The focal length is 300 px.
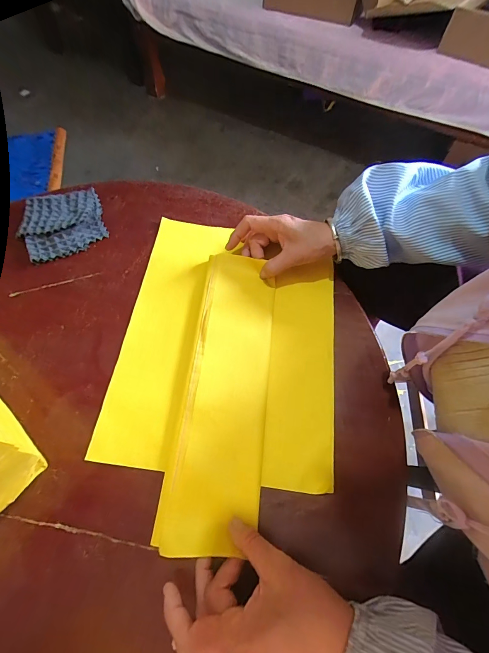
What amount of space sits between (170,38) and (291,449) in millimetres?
1503

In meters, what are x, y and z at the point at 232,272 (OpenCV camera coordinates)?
(-0.017, -0.076, 0.417)

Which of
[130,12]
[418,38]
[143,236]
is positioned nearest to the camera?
[143,236]

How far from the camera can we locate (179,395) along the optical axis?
0.35 m

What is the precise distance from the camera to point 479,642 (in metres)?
0.34

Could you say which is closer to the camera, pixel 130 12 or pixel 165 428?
pixel 165 428

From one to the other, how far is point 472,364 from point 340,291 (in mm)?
207

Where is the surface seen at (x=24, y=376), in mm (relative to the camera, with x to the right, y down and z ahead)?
(-276, 63, 371)

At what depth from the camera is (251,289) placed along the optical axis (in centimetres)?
41.7

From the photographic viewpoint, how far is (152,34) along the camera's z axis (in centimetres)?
115.4

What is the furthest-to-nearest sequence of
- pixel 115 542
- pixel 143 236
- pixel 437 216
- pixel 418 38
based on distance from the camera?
pixel 418 38, pixel 143 236, pixel 437 216, pixel 115 542

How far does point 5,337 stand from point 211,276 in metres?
0.28

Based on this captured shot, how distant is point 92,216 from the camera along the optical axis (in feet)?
1.54

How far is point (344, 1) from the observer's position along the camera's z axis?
98.8 centimetres

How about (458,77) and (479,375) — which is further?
(458,77)

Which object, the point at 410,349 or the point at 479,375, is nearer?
the point at 479,375

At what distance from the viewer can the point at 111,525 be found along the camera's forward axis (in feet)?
1.00

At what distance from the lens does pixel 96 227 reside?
0.47 metres

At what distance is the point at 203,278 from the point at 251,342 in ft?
0.39

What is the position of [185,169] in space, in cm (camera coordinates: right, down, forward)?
(-28.0, -74.1, 139.4)

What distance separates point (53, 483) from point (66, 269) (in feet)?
0.94

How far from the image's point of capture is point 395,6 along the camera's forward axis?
879 millimetres

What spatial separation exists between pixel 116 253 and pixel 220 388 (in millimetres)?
271
